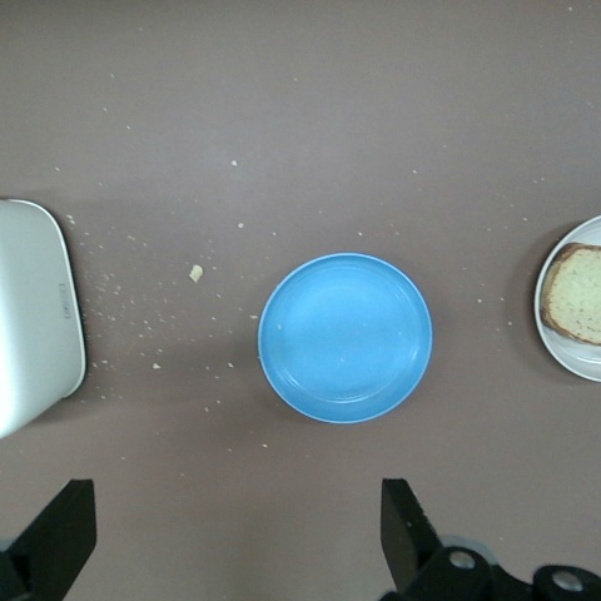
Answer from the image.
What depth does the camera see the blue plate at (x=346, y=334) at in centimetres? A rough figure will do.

57 cm

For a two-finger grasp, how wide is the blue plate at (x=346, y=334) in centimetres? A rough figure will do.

20 cm

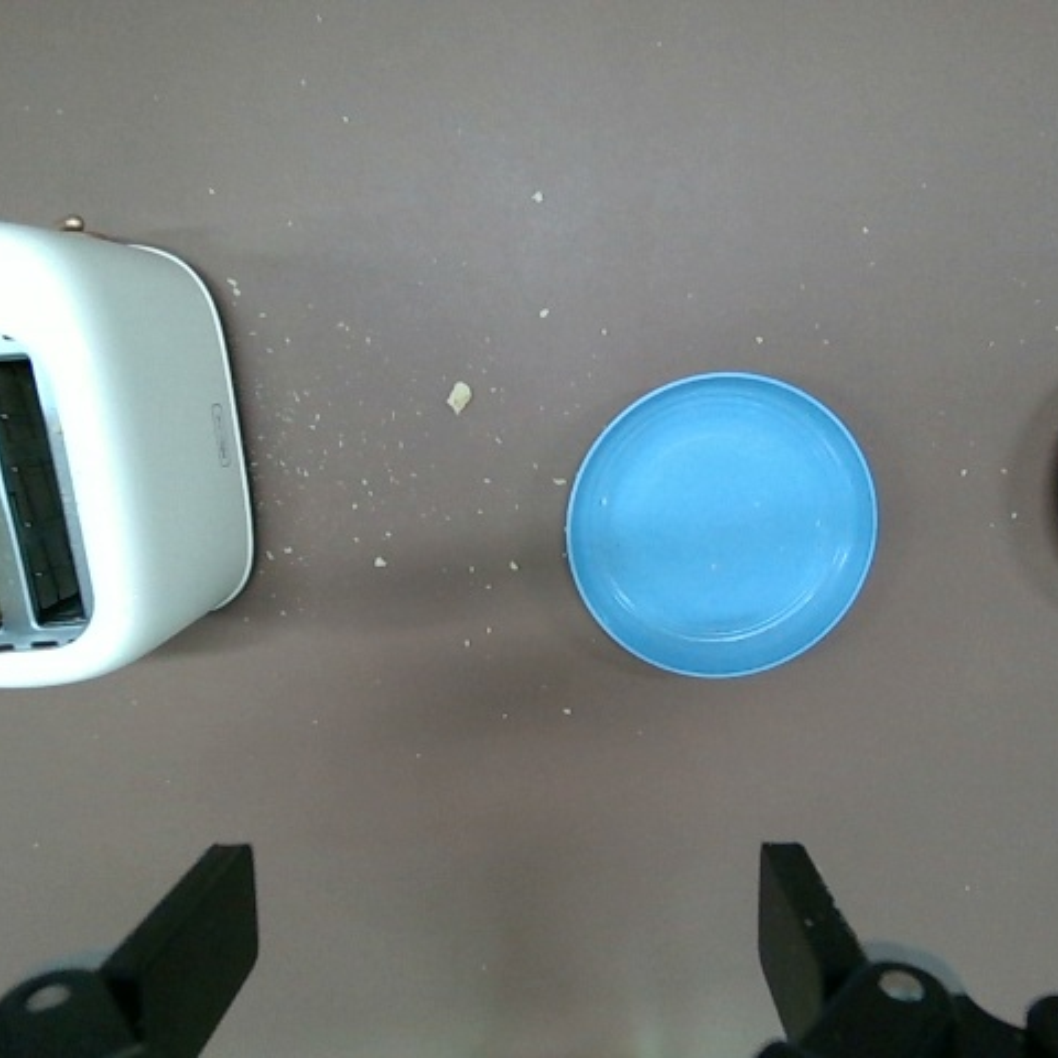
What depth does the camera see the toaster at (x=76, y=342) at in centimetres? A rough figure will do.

39 cm

